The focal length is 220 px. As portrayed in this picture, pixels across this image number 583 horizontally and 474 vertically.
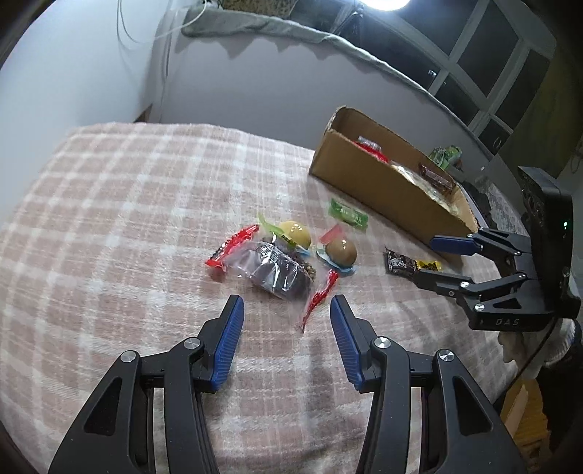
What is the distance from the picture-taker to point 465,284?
13.1 cm

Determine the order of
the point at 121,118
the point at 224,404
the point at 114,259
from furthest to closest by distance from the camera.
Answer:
the point at 121,118
the point at 114,259
the point at 224,404

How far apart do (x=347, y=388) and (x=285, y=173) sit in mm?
221

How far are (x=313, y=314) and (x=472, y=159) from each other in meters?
1.261

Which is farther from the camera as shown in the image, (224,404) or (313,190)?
(313,190)

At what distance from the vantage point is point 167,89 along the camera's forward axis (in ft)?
1.615

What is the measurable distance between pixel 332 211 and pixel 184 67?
625mm

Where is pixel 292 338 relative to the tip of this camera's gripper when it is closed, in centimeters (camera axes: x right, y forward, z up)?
(0.3, 1.1, -3.0)

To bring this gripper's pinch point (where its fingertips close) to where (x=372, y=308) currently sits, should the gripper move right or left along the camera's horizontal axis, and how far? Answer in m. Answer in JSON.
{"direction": "right", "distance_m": 0.073}

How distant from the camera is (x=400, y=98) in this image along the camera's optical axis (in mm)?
600

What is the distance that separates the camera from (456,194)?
0.318 metres

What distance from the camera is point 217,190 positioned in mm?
199

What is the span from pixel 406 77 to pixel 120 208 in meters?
0.864

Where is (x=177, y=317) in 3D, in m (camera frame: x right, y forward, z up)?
(-0.069, 0.124, -0.047)

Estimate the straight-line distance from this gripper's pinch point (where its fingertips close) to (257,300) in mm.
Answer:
29

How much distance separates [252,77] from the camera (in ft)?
1.710

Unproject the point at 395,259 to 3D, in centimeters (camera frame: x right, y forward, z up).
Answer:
(11.4, 21.7, -1.8)

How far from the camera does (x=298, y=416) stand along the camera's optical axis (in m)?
0.109

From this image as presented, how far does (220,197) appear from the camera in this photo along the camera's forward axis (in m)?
0.195

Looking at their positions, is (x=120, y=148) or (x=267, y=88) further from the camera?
(x=267, y=88)

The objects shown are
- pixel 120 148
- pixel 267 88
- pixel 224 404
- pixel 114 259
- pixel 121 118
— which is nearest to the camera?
pixel 224 404

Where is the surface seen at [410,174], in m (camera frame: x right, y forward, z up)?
(0.183, 0.287, 0.101)

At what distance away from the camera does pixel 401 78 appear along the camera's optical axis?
1.751ft

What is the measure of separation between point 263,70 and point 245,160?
48.5cm

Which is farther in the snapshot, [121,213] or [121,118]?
[121,118]

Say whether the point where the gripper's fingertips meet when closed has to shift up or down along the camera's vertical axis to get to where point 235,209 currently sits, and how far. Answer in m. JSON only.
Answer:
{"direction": "up", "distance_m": 0.064}

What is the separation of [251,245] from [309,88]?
641mm
